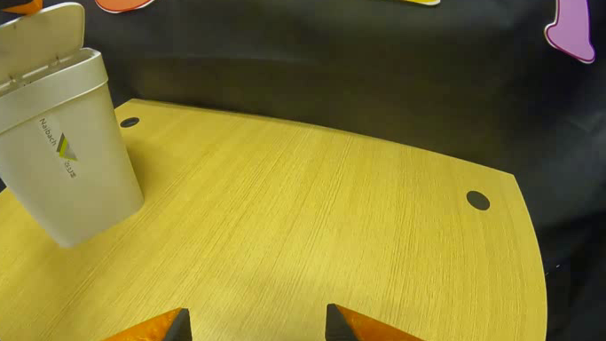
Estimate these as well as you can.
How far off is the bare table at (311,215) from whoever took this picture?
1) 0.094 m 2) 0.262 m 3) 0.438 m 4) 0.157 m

3)

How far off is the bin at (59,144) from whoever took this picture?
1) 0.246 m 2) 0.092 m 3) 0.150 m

1)

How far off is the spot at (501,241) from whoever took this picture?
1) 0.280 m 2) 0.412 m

2)

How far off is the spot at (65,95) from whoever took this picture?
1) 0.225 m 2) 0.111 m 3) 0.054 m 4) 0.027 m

1)

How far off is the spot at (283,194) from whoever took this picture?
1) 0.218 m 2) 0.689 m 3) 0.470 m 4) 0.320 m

3)

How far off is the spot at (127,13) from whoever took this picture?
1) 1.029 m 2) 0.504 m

2)

